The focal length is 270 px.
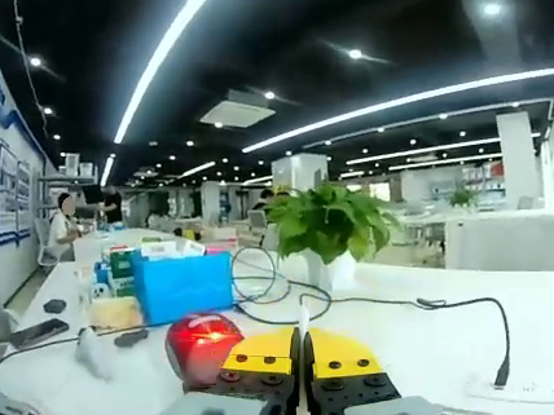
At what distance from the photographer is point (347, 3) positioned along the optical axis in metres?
1.964

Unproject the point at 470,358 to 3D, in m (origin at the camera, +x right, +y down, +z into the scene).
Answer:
(0.276, 0.233, 0.287)

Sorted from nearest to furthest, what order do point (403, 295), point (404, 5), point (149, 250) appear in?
point (149, 250) < point (403, 295) < point (404, 5)

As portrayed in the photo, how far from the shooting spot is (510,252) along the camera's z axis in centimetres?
65.4

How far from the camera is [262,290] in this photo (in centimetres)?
80.5

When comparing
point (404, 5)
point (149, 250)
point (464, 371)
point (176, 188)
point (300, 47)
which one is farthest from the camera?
point (176, 188)

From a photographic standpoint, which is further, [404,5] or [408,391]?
[404,5]

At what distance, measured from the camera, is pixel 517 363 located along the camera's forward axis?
22.4 cm

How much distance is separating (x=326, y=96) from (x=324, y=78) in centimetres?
51.1

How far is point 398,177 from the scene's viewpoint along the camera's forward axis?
15.173ft

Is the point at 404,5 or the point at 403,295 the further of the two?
the point at 404,5

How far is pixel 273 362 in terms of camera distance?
7.9cm

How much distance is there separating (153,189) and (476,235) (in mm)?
6447

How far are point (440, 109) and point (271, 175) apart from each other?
3.450 m

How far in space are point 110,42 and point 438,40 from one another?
3.607m

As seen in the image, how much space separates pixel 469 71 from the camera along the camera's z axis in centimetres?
262.8

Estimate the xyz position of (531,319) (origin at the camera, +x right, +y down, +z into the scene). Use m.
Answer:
(0.459, 0.221, 0.310)

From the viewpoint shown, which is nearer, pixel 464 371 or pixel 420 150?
pixel 464 371

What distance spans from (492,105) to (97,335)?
5.276m

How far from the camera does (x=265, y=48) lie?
275.5 cm

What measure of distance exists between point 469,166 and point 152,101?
5.622m

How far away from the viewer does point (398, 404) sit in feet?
0.175

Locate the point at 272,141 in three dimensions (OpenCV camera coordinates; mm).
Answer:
(-98, -1238, 5080)
